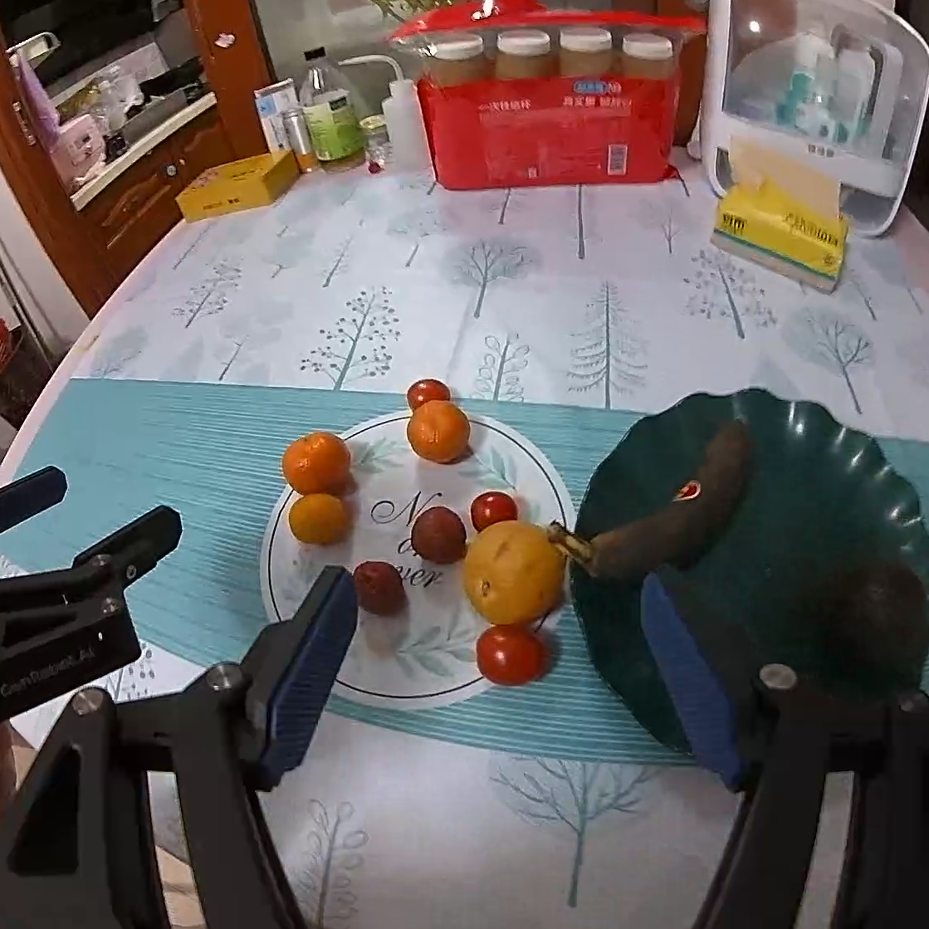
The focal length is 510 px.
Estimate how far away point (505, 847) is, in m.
0.197
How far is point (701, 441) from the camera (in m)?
0.311
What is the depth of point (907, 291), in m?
0.408
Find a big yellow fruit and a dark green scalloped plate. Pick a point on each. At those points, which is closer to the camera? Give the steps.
Big yellow fruit: at (513, 567), depth ≈ 23.9 cm
Dark green scalloped plate: at (827, 507), depth ≈ 27.8 cm
Depths: 23.9 < 27.8
Answer: big yellow fruit
